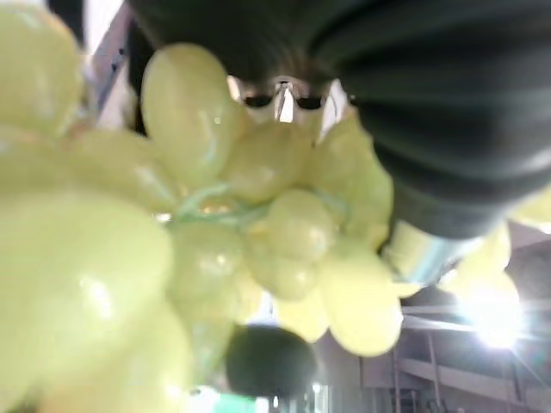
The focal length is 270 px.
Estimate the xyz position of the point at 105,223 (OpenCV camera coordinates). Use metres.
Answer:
(-0.039, 0.000, 0.060)

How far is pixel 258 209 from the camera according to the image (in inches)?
3.32

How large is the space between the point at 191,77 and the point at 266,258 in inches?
2.10

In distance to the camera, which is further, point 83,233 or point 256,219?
point 256,219

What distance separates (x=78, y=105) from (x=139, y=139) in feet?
0.05

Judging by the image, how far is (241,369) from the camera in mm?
74

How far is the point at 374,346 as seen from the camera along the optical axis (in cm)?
9.2

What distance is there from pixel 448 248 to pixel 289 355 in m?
0.05

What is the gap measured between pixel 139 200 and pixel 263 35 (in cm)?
5.0

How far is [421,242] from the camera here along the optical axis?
2.63 inches

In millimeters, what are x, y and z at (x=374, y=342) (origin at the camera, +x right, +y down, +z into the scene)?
(32, 41, 91)

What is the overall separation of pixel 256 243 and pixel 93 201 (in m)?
0.04

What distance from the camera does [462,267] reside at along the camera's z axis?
0.10 metres

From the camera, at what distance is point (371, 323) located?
8.6 cm

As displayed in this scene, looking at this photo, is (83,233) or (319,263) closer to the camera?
(83,233)

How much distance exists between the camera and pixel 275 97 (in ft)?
0.31

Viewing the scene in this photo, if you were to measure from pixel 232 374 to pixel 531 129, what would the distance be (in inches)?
3.21

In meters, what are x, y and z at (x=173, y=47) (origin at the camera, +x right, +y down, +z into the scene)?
(-0.025, -0.042, 0.065)

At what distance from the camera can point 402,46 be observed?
4.1 centimetres

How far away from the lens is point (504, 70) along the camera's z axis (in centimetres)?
3.6
